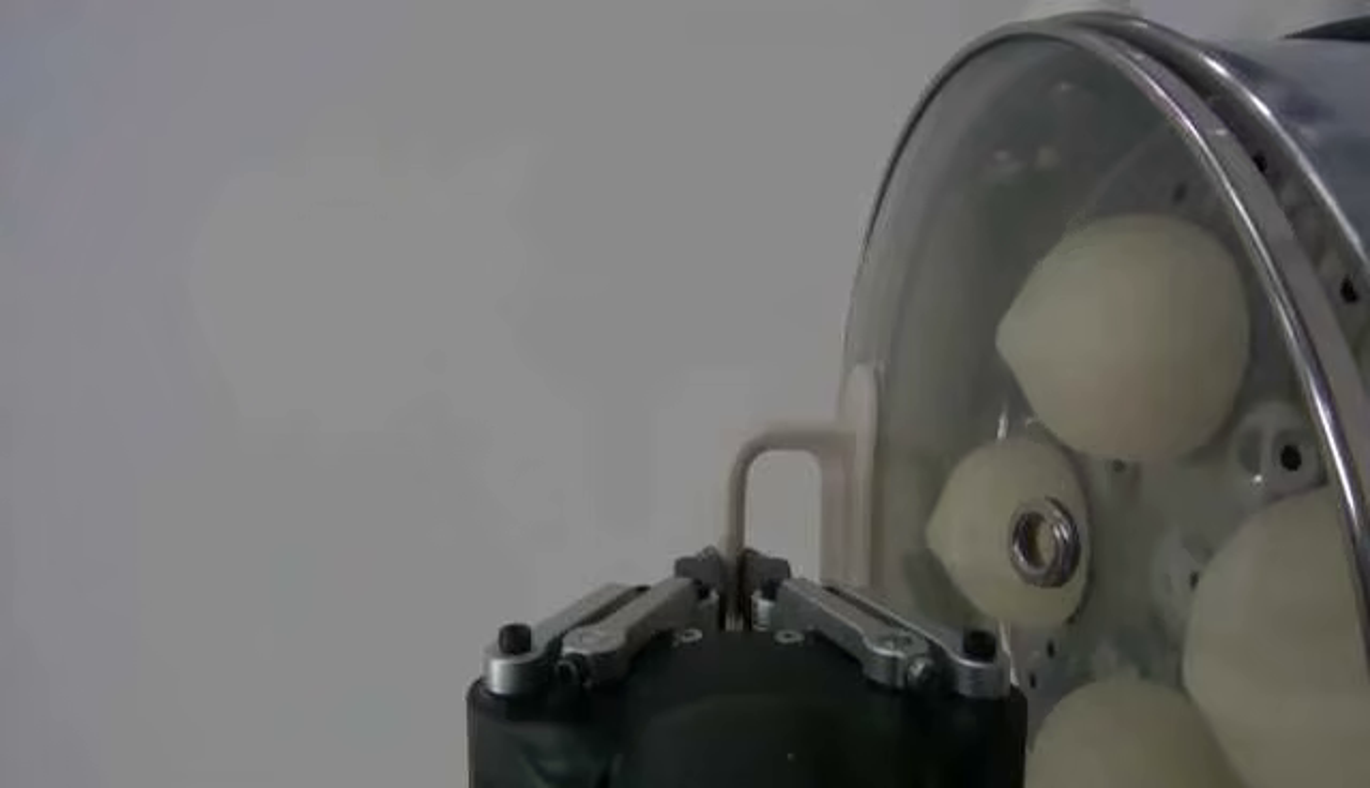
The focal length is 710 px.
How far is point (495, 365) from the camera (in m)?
0.506
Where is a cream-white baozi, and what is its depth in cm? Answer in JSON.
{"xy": [1015, 472], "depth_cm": 27.7}
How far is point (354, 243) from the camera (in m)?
0.517
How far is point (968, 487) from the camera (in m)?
0.283
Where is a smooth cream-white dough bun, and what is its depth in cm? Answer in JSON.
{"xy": [1120, 341], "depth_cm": 22.6}
